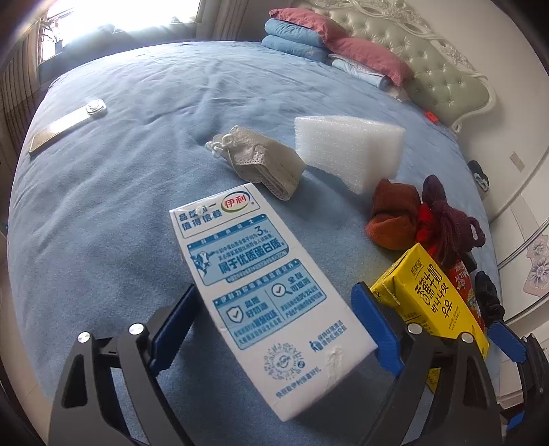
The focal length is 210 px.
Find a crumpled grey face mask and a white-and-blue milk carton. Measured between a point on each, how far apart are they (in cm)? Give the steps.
Crumpled grey face mask: pixel (264, 161), depth ≈ 15.9 cm
White-and-blue milk carton: pixel (261, 288), depth ≈ 8.2 cm
Difference in the image plane ≈ 7.6 cm
Depth difference = 15.9 - 8.2 = 7.7 cm
Distance = √(difference in the image plane² + depth difference²) = √(7.6² + 7.7²) = 10.8 cm
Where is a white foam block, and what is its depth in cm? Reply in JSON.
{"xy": [347, 151], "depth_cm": 15.5}
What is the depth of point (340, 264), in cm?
14.8
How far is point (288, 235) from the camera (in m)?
0.098
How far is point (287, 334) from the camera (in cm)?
7.3
